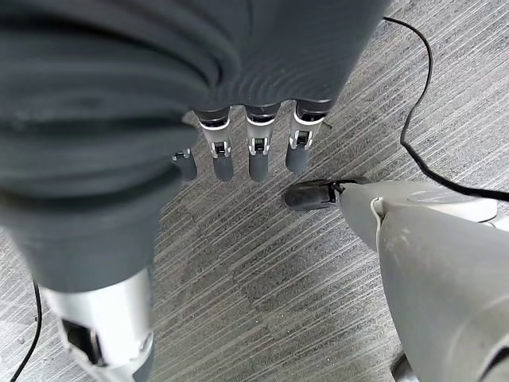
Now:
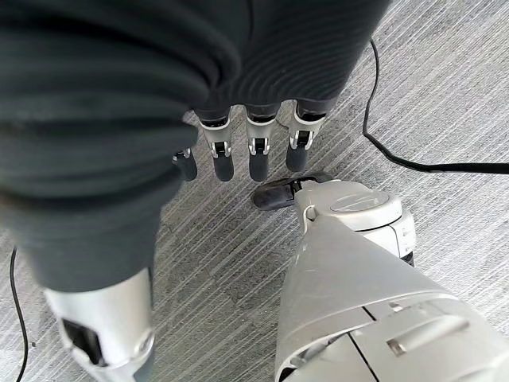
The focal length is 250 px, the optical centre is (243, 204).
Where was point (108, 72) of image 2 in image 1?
on the gripper
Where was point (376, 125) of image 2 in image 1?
[426, 134]
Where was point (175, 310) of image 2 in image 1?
[187, 302]
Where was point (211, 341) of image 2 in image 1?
[220, 339]
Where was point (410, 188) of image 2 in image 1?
hidden
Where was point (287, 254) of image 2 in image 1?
[313, 259]
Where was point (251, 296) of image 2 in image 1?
[269, 298]
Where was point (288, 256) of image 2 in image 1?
[314, 261]
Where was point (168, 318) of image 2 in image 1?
[179, 309]
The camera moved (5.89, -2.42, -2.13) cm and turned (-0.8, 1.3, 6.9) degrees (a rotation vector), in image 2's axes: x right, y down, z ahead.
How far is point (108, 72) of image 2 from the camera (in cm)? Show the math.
Match in image 1: it moves with the camera, so can't triangulate
Depth ≈ 4.0 cm
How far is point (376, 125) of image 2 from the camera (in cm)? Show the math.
Match in image 1: (426, 134)
Lens distortion: small
With the camera's turn undone = (426, 134) rotated by (0.8, -1.3, -6.9) degrees = (408, 110)
Shift in x = 408 - 376 = 32 px
Pixels from centre = 408 - 243 = 165 px
Depth = (focal length * move right - pixels from centre * move ahead) / shift = (250 * 5.89 - 165 * (-2.13)) / 32 = (1472.5 - (-351.45)) / 32 = 1823.95 / 32 = 57.0 cm
